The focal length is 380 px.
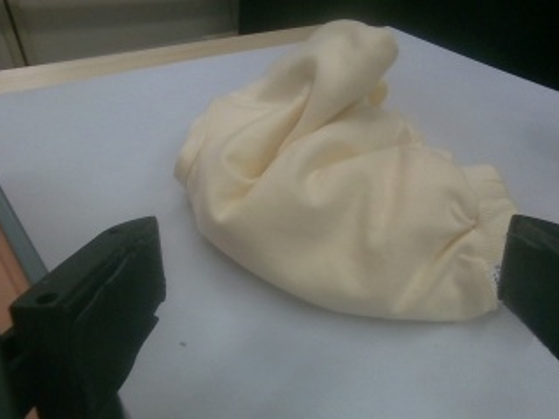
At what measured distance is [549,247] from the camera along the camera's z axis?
72mm

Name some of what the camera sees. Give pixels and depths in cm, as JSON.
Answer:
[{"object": "cloth", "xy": [343, 191], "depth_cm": 19.8}]

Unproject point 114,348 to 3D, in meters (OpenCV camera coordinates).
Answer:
(-0.029, 0.025, 0.069)

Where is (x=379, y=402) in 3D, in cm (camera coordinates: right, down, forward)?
(4.7, 9.0, 17.5)

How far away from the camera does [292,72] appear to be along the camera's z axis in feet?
0.839

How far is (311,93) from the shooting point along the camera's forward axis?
22.9cm

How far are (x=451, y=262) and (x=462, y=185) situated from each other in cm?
4.1

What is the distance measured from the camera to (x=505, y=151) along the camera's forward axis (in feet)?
1.230

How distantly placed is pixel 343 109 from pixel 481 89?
1.167ft

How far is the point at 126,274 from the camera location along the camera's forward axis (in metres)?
0.073

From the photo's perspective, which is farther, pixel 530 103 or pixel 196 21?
pixel 196 21

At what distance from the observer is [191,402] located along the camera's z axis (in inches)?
6.54

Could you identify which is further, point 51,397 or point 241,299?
point 241,299

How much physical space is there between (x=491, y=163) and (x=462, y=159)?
3.1 cm

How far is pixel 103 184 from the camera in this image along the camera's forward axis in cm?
26.7

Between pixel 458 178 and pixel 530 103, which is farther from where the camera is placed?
pixel 530 103

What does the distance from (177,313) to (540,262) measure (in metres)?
0.168

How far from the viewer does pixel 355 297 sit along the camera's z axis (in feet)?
0.629
